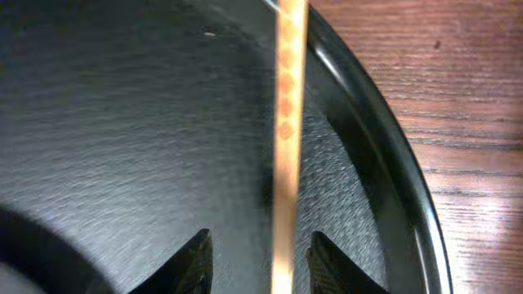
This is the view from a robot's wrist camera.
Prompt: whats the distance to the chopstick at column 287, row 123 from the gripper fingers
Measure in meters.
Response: 0.04 metres.

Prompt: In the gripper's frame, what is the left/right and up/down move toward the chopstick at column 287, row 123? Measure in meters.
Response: 0.01 metres right; 0.04 metres up.

